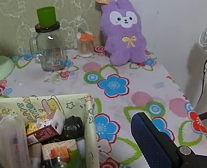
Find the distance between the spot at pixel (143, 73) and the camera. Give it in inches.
About 19.2 inches.
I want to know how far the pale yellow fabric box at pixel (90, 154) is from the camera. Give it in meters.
0.198 meters from the camera.
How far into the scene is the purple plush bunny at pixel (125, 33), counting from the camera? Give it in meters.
Maybe 0.491 meters.
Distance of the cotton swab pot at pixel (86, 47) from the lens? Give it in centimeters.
Roughly 53.9 centimeters.
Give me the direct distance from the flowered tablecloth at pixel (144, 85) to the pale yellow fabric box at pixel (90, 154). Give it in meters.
Around 0.287 meters.
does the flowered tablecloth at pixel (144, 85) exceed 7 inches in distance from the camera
yes
